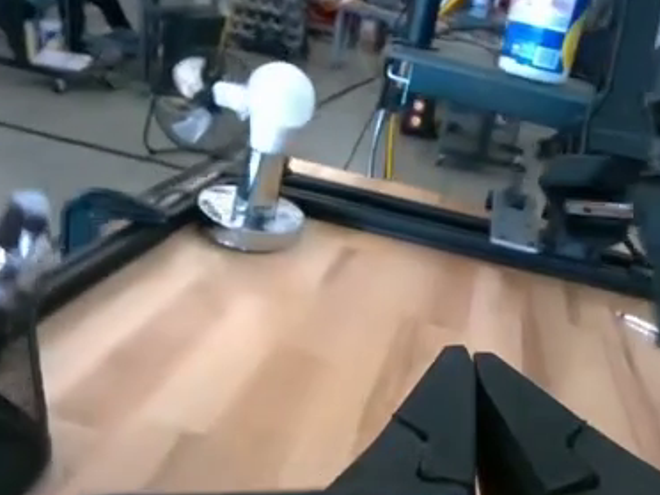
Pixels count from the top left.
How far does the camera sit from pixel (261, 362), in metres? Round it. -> around 0.38 metres
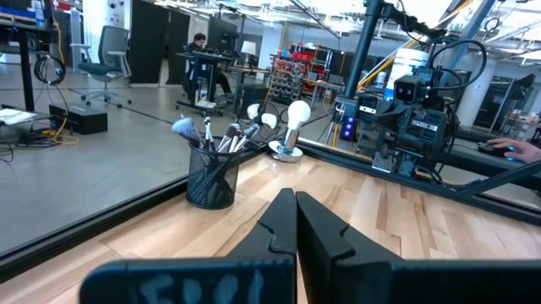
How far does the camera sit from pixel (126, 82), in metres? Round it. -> around 3.71 metres
